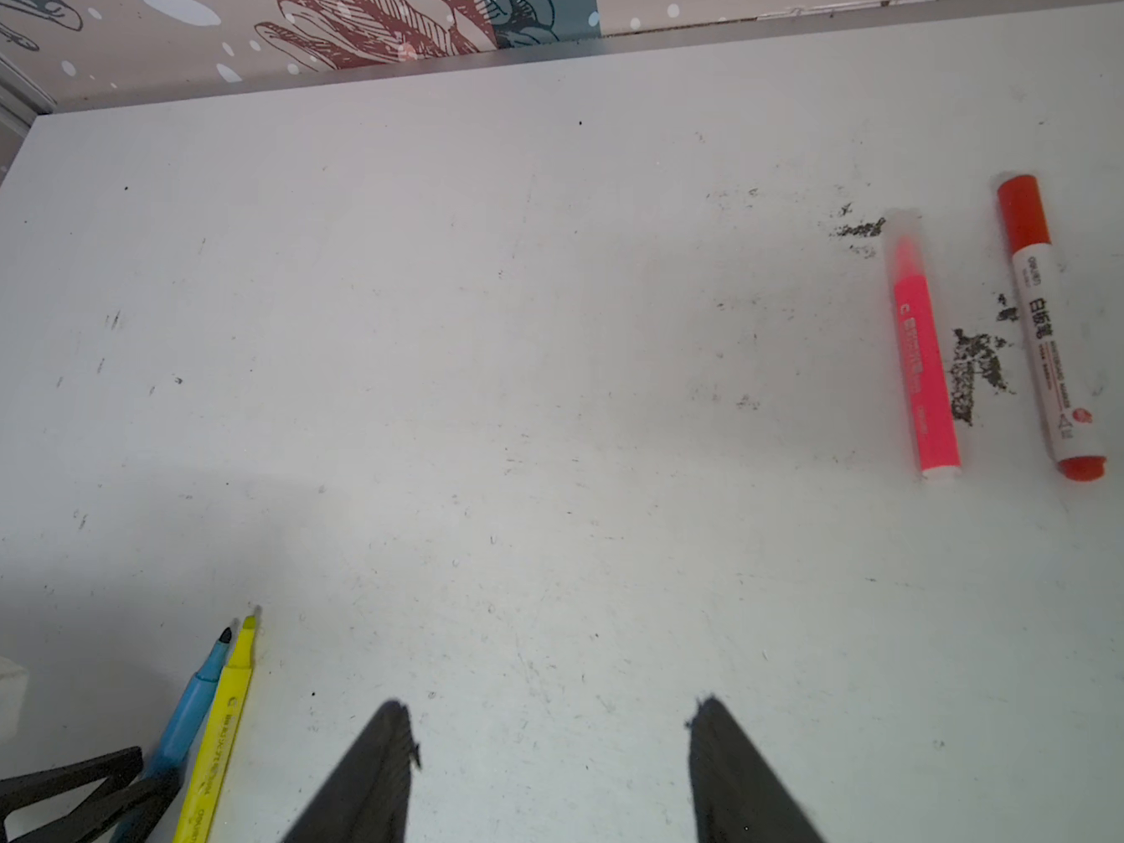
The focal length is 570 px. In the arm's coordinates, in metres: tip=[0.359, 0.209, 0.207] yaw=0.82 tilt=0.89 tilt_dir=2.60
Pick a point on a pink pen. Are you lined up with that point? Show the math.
Pink pen: pixel (901, 230)
Going straight down, the gripper lands at: (648, 680)
Gap right in the picture ~ 0.154 m
Gap up in the picture ~ 0.208 m
Picture right, in the arm's axes = (cos(yaw), sin(yaw)) = (cos(0.82), sin(0.82)) = (0.682, 0.731)
Picture up, in the arm's axes = (-sin(yaw), cos(yaw)) = (-0.731, 0.682)
Move = gap right * picture right + gap up * picture up = 0.154 * (0.682, 0.731) + 0.208 * (-0.731, 0.682) = (-0.047, 0.254) m
Goal = tip + move = (0.359, 0.209) + (-0.047, 0.254) = (0.312, 0.463) m
Length of the move = sqrt((-0.047)**2 + 0.254**2) = 0.258 m
Lined up (within 0.02 m)? 0.258 >= 0.02, so no
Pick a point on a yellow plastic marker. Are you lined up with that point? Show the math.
Yellow plastic marker: pixel (193, 830)
Going straight down, the gripper lands at: (648, 680)
Gap right in the picture ~ -0.239 m
Gap up in the picture ~ -0.066 m
Picture right, in the arm's axes = (cos(yaw), sin(yaw)) = (cos(0.82), sin(0.82)) = (0.682, 0.731)
Picture up, in the arm's axes = (-sin(yaw), cos(yaw)) = (-0.731, 0.682)
Move = gap right * picture right + gap up * picture up = -0.239 * (0.682, 0.731) + (-0.066) * (-0.731, 0.682) = (-0.115, -0.220) m
Goal = tip + move = (0.359, 0.209) + (-0.115, -0.220) = (0.244, -0.011) m
Length of the move = sqrt((-0.115)**2 + (-0.220)**2) = 0.248 m
Lined up (within 0.02 m)? 0.248 >= 0.02, so no
